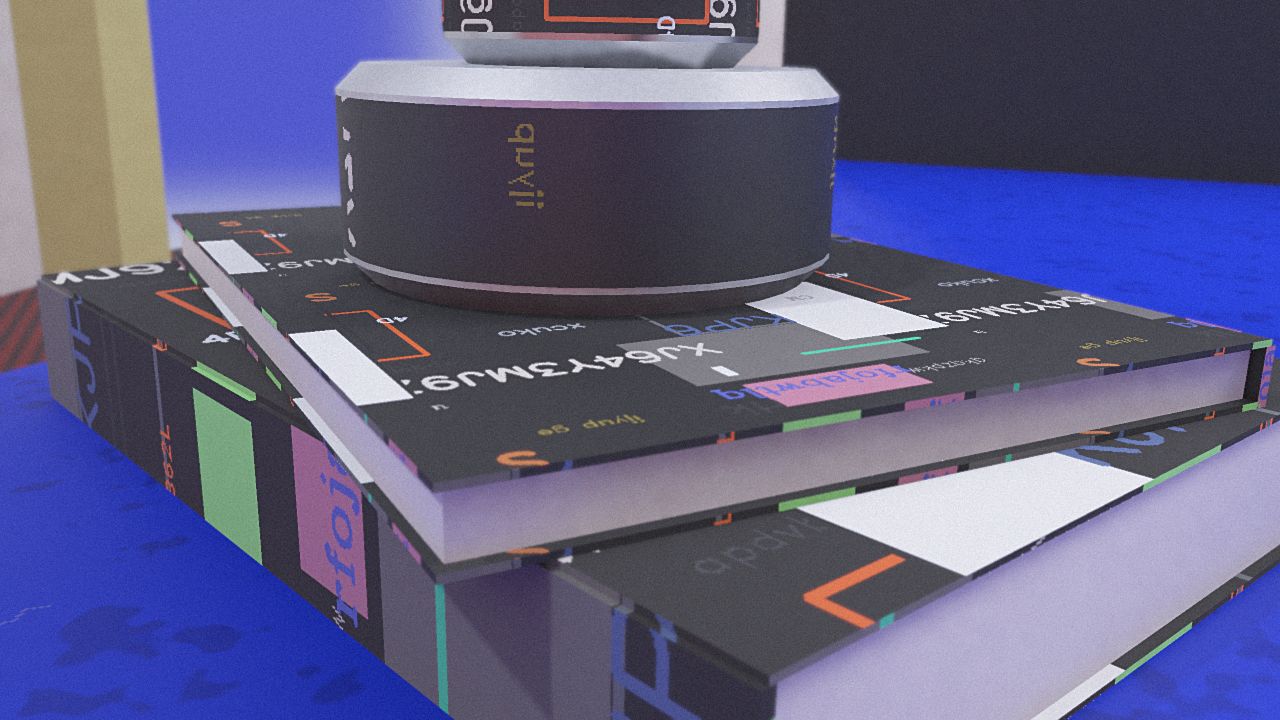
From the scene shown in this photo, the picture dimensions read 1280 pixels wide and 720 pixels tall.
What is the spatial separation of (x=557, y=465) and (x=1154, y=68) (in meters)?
0.69

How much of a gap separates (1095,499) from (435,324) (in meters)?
0.09

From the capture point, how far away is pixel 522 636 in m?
0.12

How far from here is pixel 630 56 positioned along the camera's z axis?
0.17 metres

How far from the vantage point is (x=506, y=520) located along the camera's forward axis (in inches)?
4.33

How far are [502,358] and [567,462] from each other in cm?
3.8

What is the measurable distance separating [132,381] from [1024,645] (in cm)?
15.5

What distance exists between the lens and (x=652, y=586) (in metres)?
0.11

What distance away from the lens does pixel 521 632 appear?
0.384ft

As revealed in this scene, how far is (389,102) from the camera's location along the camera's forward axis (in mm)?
165

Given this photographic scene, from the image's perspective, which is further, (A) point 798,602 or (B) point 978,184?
(B) point 978,184

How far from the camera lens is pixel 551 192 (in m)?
0.16

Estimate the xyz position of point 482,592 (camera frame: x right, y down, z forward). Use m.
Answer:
(-0.017, 0.025, 0.122)

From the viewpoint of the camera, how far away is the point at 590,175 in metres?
0.16

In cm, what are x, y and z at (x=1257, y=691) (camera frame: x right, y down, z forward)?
(7.6, 4.1, 14.0)

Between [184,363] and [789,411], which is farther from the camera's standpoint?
[184,363]

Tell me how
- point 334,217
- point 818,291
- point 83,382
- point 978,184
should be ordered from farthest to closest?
point 978,184
point 334,217
point 83,382
point 818,291
